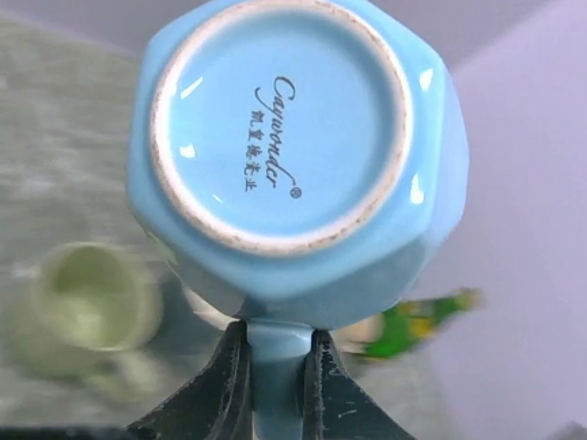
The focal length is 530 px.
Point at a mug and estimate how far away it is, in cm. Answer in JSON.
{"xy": [299, 135], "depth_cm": 9.8}
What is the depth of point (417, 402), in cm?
81.6
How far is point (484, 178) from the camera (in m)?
0.860
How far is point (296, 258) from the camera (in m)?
0.097
